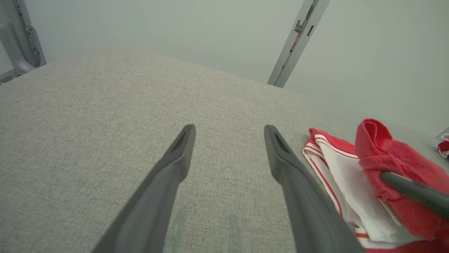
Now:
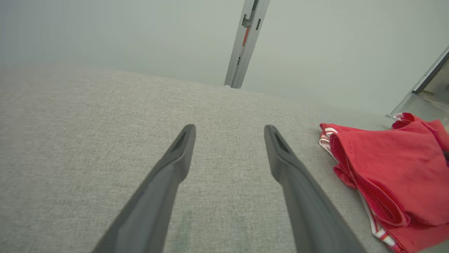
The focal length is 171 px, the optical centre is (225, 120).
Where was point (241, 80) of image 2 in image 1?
[283, 83]
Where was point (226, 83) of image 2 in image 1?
[268, 83]
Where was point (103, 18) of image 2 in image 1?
[171, 14]
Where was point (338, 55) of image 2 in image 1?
[387, 69]
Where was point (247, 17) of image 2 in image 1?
[301, 23]
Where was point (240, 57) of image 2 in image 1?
[285, 62]
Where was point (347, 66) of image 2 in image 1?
[395, 81]
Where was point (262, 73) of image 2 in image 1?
[305, 79]
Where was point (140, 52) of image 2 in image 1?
[196, 47]
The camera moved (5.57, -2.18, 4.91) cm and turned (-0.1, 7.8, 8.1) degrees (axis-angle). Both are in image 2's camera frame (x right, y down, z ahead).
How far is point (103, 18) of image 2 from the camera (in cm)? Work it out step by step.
Same point in image 1: (171, 14)
Lens distortion: too large to triangulate
Depth by eye: about 49.6 cm
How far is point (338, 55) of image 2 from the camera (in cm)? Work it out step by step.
Same point in image 1: (387, 69)
Lens distortion: too large to triangulate
Depth by eye: about 69.9 cm
